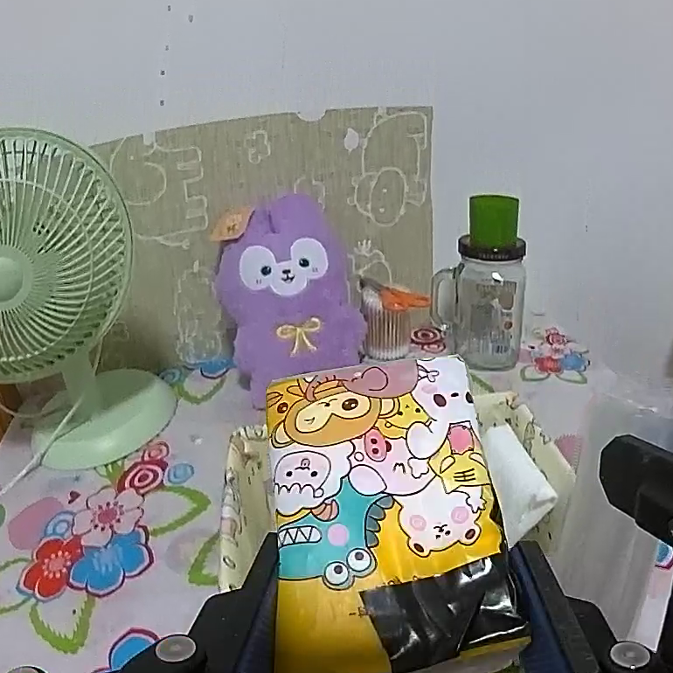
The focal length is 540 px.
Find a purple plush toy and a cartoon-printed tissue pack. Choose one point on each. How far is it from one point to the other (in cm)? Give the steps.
Purple plush toy: pixel (282, 280), depth ≈ 50.8 cm
Cartoon-printed tissue pack: pixel (393, 561), depth ≈ 10.1 cm
Gap in the image plane ≈ 19.1 cm
Depth gap = 50.8 - 10.1 = 40.7 cm
Straight-line distance = √(gap in the image plane² + depth gap²) = √(19.1² + 40.7²) = 45.0 cm
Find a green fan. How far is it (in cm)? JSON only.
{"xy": [15, 246], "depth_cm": 30.4}
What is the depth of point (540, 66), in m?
0.545
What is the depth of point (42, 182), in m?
0.299
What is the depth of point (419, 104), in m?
0.541
